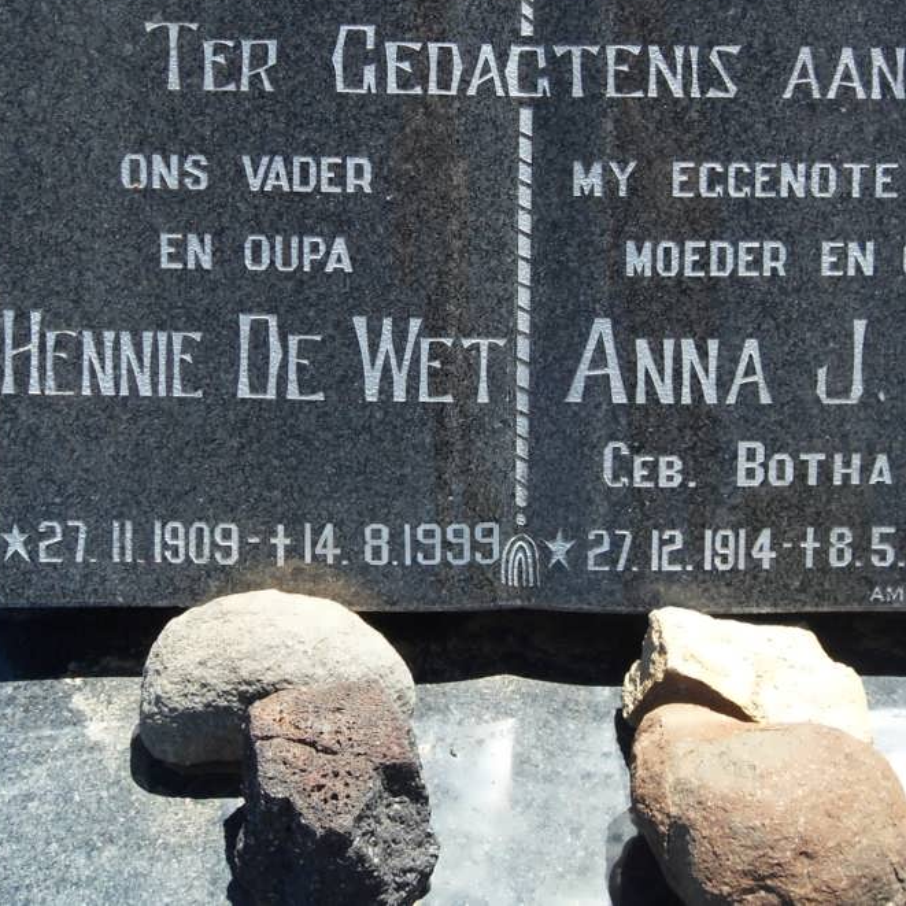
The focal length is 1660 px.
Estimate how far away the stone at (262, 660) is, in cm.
122.0
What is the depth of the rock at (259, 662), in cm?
122.0
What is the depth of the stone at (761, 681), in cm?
123.8
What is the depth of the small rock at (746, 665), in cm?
123.8
